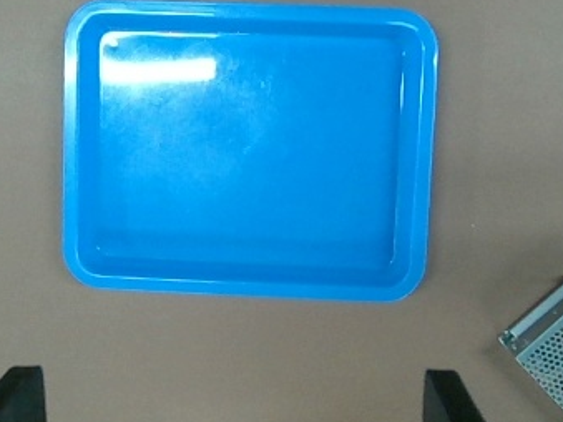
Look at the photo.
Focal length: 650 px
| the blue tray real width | 33 cm |
